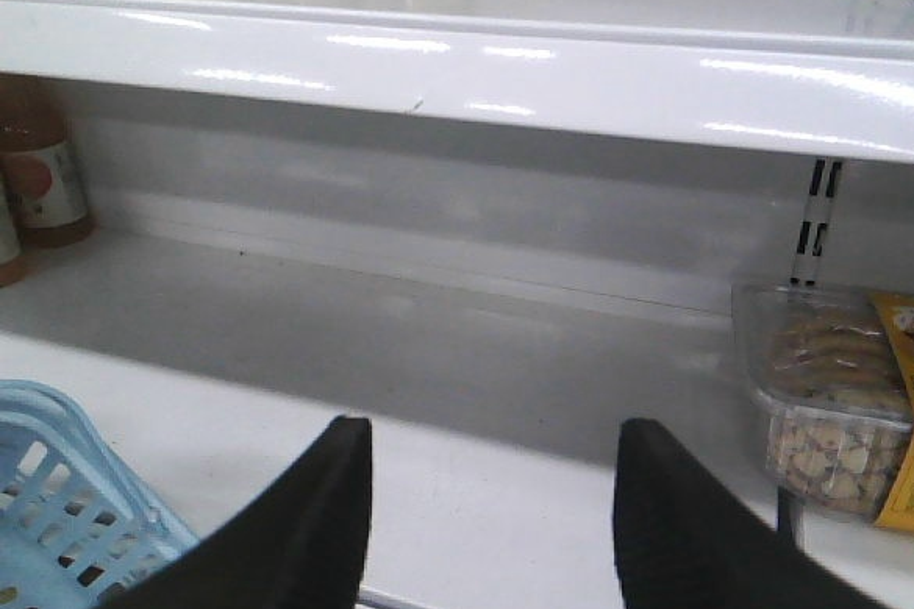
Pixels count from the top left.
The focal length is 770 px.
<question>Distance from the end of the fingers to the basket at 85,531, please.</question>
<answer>about 383 millimetres</answer>
